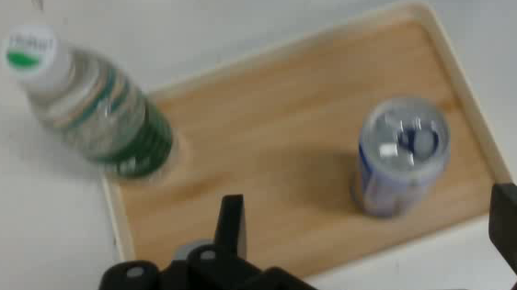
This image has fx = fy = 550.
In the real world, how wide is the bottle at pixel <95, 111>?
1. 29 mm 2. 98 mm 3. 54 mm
3
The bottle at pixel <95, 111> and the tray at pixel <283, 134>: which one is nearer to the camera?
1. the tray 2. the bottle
2
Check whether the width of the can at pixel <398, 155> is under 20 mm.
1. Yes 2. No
2
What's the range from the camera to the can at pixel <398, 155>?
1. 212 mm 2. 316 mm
2
